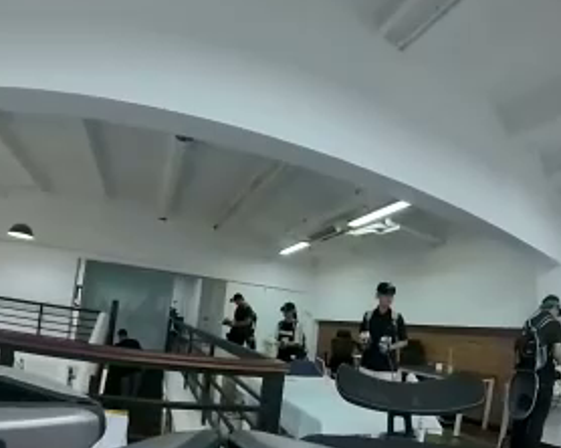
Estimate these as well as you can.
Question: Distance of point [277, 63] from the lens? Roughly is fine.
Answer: 1.8 metres.

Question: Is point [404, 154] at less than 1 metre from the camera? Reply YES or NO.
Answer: NO.

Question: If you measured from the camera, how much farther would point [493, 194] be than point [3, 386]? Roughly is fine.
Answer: 2.4 metres.

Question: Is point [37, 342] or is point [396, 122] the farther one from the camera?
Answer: Point [396, 122].

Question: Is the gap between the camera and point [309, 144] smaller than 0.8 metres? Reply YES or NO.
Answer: NO.

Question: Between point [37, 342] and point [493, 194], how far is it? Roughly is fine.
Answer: 3.3 metres.

